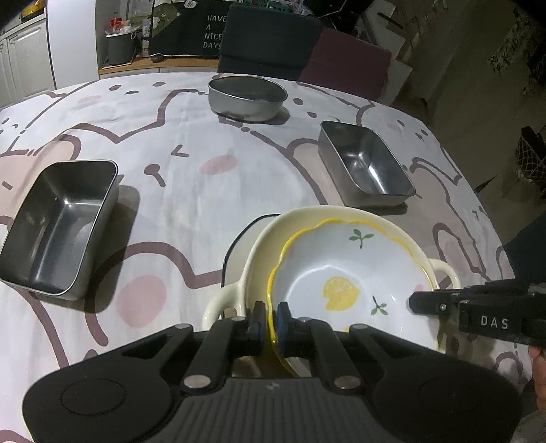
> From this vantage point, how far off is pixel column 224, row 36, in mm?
748 mm.
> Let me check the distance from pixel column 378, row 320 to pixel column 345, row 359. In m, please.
0.144 m.
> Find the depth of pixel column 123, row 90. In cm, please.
33.3 cm.
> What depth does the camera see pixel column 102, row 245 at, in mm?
203 mm.
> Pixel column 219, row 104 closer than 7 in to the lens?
No.
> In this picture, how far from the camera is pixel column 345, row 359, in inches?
2.8 in.
